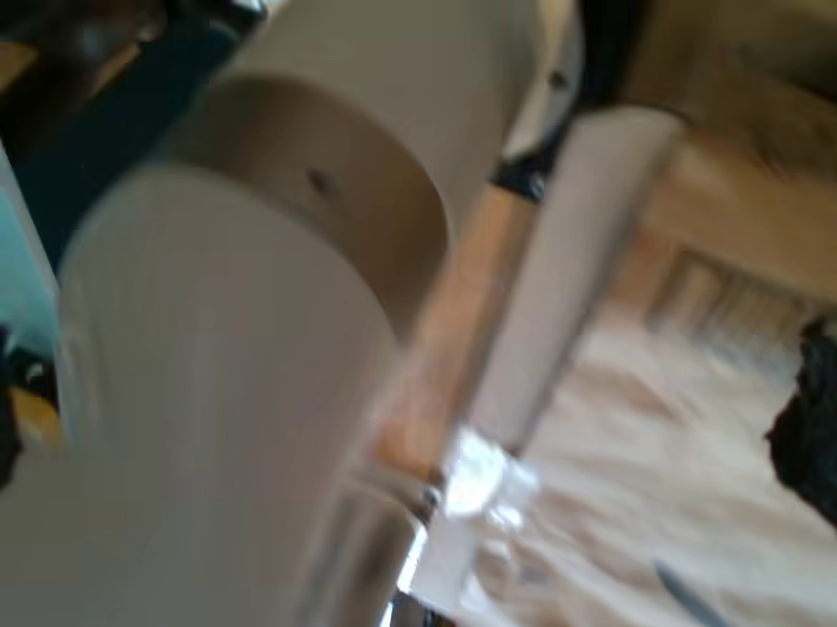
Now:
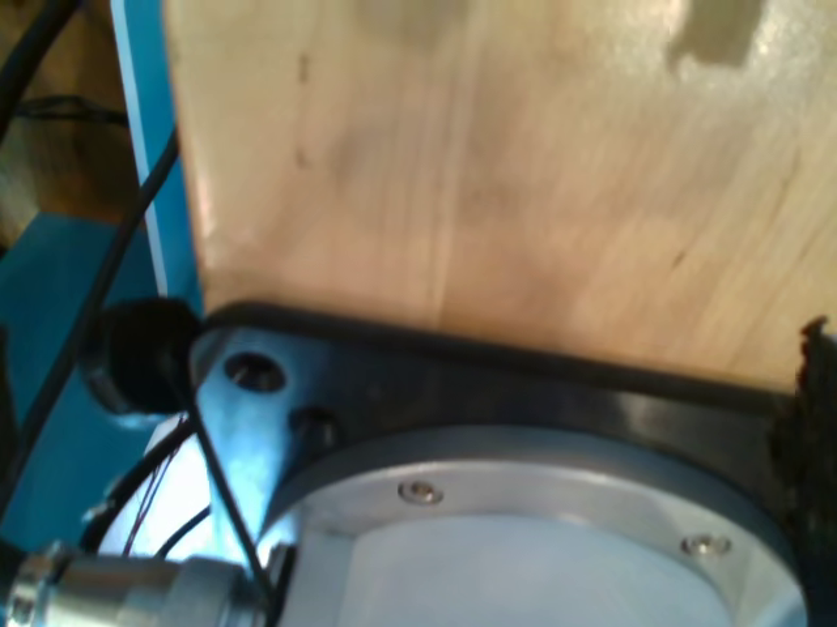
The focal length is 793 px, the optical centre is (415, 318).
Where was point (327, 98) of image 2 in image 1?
out of view
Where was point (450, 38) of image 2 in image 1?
out of view
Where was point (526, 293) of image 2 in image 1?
out of view
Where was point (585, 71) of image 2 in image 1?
out of view
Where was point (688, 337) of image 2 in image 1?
out of view
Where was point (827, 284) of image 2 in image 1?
out of view
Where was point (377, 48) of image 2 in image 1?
out of view
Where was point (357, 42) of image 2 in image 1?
out of view
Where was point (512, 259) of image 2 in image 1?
out of view
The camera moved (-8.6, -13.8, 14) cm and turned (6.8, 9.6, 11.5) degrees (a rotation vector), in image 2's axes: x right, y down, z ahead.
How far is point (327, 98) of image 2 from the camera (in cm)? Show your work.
In image 1: out of view, so can't triangulate
Depth by eye ≈ 10.5 cm
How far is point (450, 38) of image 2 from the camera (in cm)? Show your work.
In image 1: out of view, so can't triangulate
Depth by eye ≈ 9.7 cm
